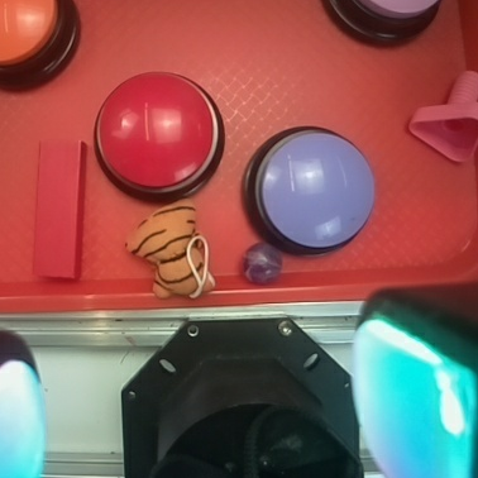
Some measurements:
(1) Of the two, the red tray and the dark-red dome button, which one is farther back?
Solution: the red tray
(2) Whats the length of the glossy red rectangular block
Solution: 0.088 metres
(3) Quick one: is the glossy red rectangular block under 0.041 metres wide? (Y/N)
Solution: Y
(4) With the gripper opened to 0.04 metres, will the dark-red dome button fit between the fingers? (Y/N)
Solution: N
